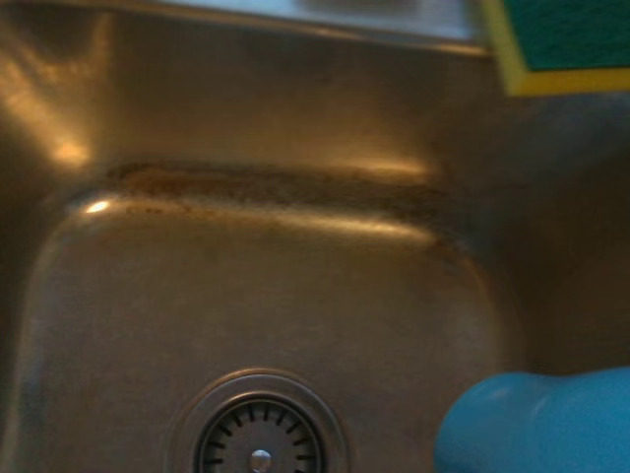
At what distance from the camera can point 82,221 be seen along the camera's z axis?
343mm
